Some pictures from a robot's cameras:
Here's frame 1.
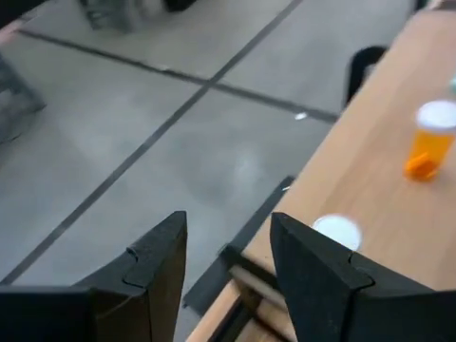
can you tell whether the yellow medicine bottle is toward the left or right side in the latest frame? Right
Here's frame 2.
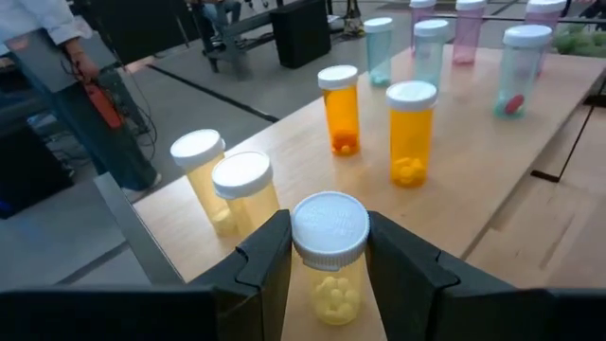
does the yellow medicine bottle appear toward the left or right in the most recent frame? Right
